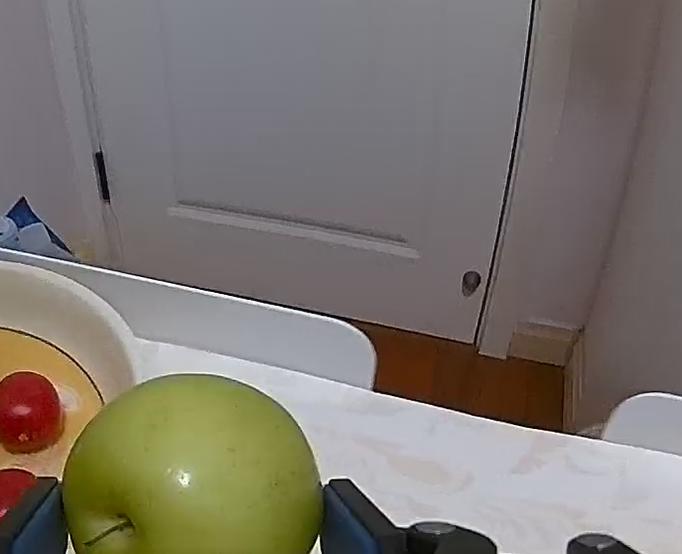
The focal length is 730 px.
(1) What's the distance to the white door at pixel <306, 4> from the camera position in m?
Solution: 1.118 metres
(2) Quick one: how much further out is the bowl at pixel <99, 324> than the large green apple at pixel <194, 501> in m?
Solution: 0.188 metres
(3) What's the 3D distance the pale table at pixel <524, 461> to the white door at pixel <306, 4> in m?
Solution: 0.970 metres
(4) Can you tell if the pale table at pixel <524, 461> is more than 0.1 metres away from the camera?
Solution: Yes
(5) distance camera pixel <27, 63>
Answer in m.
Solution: 1.183 metres
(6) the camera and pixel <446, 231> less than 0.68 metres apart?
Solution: No
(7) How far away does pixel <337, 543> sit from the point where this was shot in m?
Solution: 0.125 metres
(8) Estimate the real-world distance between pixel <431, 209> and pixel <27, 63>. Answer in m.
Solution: 0.757 metres
